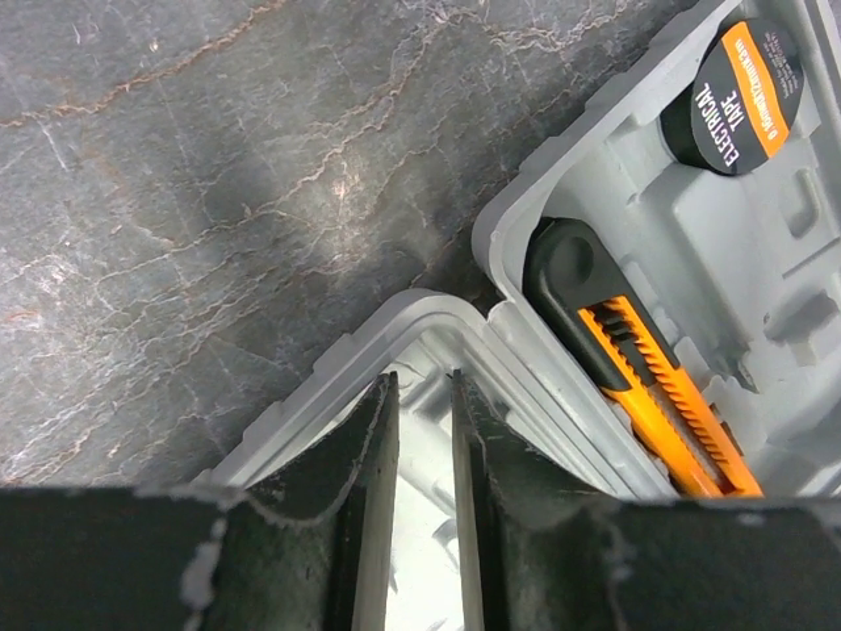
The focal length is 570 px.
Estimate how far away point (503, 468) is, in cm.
8.6
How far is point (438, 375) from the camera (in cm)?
16.6
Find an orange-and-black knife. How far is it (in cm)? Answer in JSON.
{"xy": [580, 289], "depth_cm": 15.7}
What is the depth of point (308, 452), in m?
0.093
